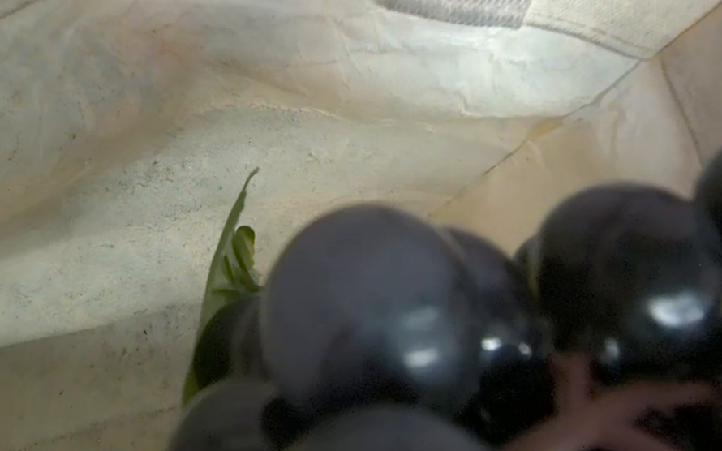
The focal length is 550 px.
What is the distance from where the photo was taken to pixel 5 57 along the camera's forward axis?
0.358 ft

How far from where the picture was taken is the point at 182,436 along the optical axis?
0.062m

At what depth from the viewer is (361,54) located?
0.148 m

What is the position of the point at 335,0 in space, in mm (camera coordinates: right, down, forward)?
(-7, -54, 134)

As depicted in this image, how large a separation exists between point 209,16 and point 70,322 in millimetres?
200

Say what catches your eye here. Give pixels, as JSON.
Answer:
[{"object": "grapes", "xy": [601, 350]}]

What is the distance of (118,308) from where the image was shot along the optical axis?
277 millimetres

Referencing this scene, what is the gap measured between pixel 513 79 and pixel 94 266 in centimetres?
19.4

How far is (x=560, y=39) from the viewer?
0.487 ft

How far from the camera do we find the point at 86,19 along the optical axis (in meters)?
0.115

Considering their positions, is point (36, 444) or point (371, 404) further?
point (36, 444)

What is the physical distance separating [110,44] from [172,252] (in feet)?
0.479

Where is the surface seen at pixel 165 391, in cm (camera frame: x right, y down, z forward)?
(-10.4, 8.0, 29.0)

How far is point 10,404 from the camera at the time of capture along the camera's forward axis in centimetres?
26.4

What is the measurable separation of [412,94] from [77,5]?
0.096m

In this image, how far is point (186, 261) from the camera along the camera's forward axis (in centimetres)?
26.7

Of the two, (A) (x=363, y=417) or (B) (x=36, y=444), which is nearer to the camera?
(A) (x=363, y=417)
